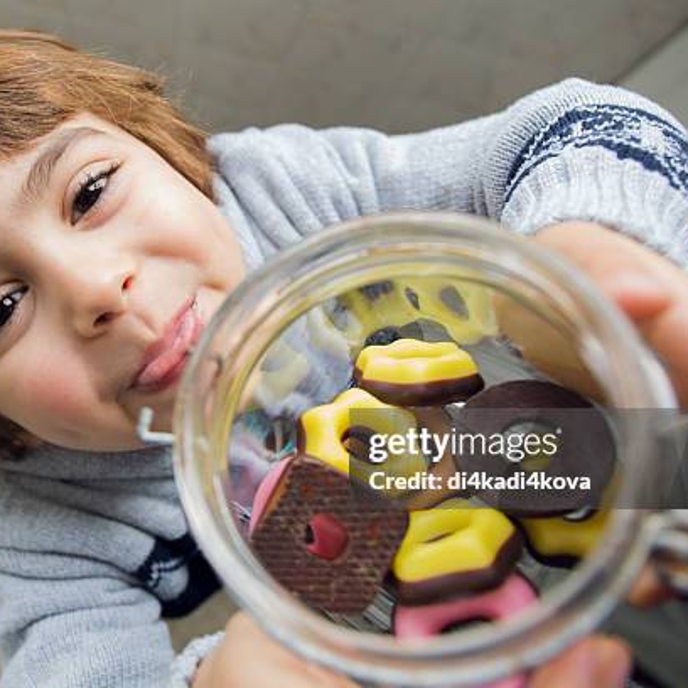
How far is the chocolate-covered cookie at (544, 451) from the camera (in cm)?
26.5
